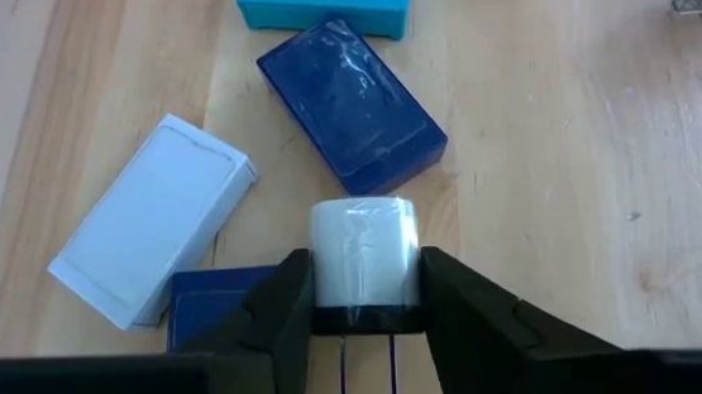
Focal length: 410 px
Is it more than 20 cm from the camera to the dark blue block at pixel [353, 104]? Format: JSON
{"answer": false}
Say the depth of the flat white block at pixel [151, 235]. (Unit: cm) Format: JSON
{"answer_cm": 12.2}
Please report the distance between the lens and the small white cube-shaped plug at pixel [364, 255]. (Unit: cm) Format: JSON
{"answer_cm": 9.7}
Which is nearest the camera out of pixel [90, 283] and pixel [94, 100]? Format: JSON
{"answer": "pixel [90, 283]"}
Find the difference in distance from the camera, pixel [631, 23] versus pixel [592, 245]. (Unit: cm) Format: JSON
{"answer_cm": 2.3}
